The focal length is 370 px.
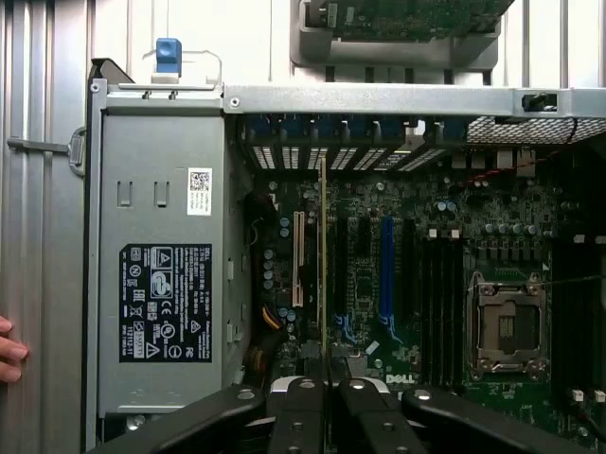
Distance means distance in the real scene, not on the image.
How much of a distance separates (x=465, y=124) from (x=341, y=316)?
0.623 feet

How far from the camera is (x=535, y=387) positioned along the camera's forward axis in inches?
13.72

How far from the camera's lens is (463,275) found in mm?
347

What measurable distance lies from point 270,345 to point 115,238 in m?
0.138

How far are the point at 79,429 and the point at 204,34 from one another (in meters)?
0.405

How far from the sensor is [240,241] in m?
0.272

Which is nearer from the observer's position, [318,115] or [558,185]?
[318,115]

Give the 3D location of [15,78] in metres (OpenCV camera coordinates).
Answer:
(-0.281, -0.150, 0.362)

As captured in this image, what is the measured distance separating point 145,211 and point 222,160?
50 mm

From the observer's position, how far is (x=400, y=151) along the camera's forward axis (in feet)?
0.900

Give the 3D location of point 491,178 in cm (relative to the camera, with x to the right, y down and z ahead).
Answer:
(18.0, -5.1, 35.1)

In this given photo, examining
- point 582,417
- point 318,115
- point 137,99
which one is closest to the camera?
point 137,99

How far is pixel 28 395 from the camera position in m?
0.357

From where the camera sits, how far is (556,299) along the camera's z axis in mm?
349

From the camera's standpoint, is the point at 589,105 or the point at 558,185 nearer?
the point at 589,105

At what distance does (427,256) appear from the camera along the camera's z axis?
0.347 meters

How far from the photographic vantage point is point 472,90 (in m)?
0.200

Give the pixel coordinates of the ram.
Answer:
(324, 266)
